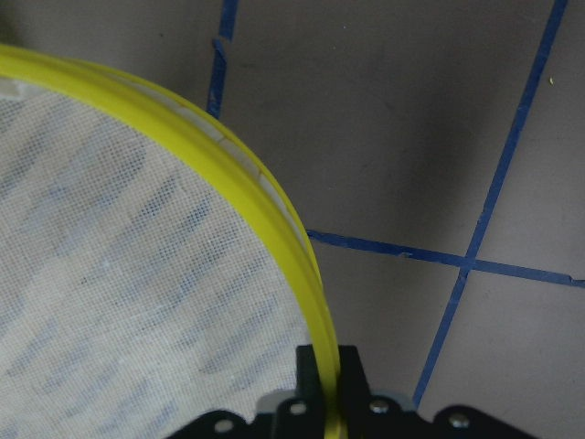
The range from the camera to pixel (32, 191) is 145mm.
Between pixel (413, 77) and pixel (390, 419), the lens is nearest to pixel (390, 419).
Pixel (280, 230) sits 122mm from the camera.
